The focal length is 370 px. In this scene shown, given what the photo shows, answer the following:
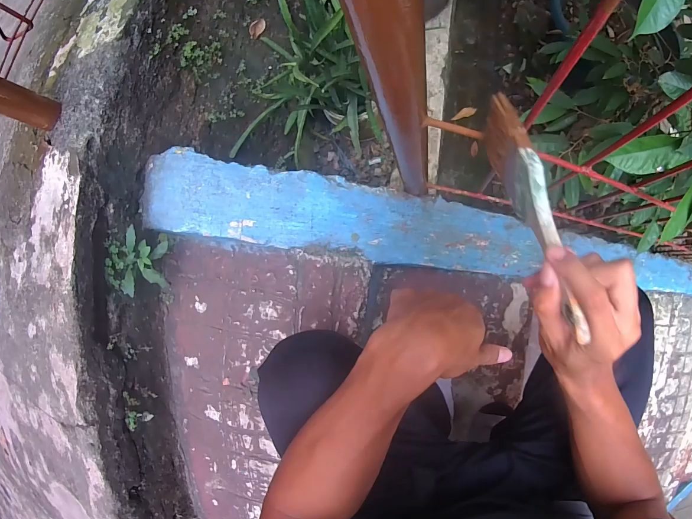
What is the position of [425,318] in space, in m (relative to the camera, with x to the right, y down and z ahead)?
(0.061, 0.045, 0.274)

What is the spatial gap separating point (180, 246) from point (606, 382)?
0.651 metres

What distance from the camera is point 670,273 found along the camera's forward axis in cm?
86.5

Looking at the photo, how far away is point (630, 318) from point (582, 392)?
0.107 metres

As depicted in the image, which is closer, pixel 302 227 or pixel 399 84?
pixel 399 84

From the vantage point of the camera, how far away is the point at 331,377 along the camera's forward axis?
37.3 cm

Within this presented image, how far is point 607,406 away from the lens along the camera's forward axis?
26.2cm

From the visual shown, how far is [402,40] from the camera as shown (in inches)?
7.28

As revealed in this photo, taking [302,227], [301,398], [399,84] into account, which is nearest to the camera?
[399,84]

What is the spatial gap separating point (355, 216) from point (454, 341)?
1.212 ft

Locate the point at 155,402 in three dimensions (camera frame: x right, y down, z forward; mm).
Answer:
(-360, 255, 563)

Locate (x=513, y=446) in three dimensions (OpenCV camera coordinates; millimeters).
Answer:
(202, 244, 384)

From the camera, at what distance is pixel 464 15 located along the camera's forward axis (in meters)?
1.173

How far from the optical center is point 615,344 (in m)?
0.200

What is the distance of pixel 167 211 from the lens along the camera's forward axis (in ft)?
1.766

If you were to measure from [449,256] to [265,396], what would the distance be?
426 mm

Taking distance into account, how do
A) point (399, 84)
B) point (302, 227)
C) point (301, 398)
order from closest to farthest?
point (399, 84)
point (301, 398)
point (302, 227)

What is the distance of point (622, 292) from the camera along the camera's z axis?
202mm

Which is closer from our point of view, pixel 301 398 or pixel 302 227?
pixel 301 398

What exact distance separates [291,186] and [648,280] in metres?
1.065

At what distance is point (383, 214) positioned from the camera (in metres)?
0.615

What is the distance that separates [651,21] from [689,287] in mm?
1300
